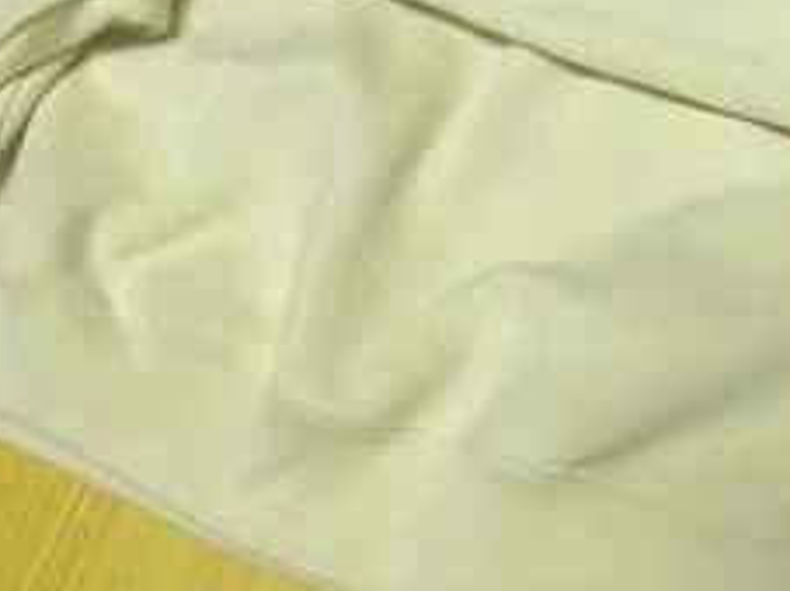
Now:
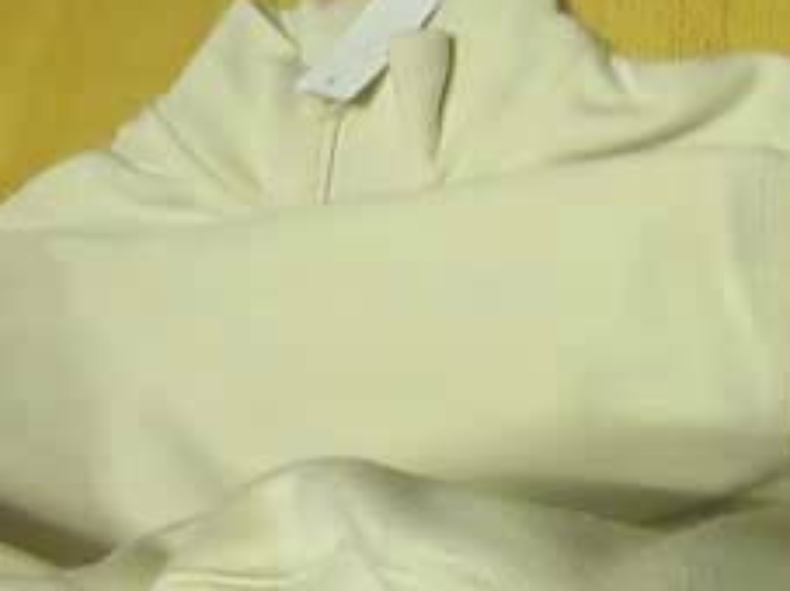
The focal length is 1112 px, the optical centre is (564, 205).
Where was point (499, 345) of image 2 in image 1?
out of view
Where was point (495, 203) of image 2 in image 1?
out of view
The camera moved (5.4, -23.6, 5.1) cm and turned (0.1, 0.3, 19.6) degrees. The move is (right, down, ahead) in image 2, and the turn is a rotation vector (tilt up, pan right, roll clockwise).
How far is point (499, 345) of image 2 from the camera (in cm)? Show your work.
Same point in image 1: out of view, so can't triangulate
Depth by eye ≈ 36.0 cm
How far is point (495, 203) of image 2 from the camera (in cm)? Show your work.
Same point in image 1: out of view, so can't triangulate
Depth by eye ≈ 38.6 cm
